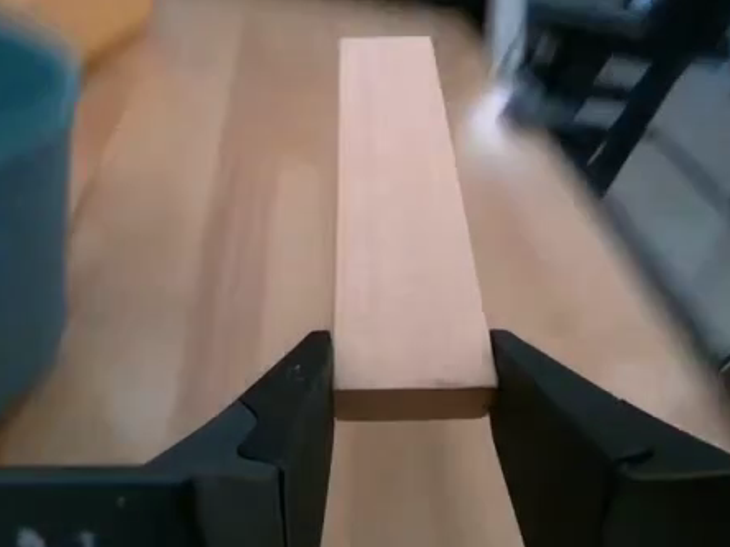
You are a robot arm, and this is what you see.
the long plain wood bar at pixel column 400, row 217 depth from viewpoint:
5.1 in
camera range to pixel column 722, row 86:
129.7 in
pixel column 166, row 337 depth:
6.3 in
range to pixel column 704, row 413:
7.3 in
camera range to pixel column 517, row 38:
16.0 in
pixel column 645, row 363 z-depth:
7.8 in
